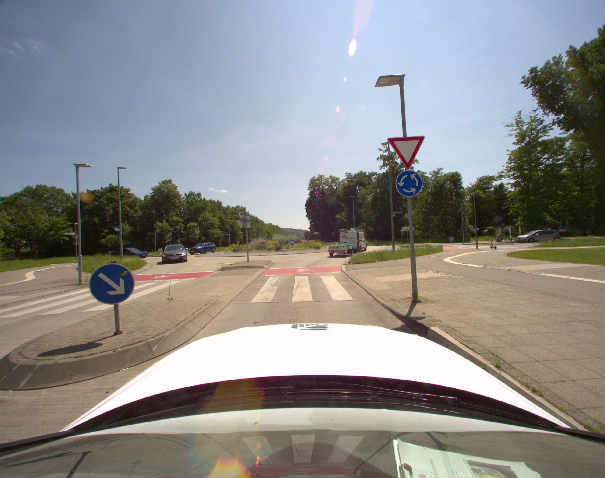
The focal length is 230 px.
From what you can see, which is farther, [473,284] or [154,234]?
[154,234]

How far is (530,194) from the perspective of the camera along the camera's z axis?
3560 cm

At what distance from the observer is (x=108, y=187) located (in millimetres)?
55404

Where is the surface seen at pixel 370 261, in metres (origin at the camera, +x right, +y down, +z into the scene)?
(3.60, 1.35, 12.85)

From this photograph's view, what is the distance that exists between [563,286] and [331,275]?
6.29 m

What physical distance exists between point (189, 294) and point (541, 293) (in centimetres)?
818

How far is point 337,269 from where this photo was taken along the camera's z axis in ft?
35.5

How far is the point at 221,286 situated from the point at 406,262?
897 centimetres

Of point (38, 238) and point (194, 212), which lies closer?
point (38, 238)

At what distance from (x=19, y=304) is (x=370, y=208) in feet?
183

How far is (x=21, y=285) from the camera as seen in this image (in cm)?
996

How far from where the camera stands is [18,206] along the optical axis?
45.8 meters

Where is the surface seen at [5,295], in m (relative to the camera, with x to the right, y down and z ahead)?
(-10.72, 2.02, 8.06)

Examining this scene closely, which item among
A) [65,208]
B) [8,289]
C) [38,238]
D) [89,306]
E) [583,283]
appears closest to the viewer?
[583,283]

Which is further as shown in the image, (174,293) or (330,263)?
(330,263)

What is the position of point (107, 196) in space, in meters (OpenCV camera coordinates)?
(-47.12, -9.54, 53.62)

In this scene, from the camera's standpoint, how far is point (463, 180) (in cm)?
4041

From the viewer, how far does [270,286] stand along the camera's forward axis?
7.14 metres

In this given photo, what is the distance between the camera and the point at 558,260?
875cm

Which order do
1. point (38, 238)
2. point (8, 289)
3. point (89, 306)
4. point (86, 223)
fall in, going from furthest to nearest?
point (86, 223) → point (38, 238) → point (8, 289) → point (89, 306)

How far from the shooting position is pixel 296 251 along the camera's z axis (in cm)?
2239

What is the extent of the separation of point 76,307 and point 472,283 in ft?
34.0

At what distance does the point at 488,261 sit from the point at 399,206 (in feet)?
126
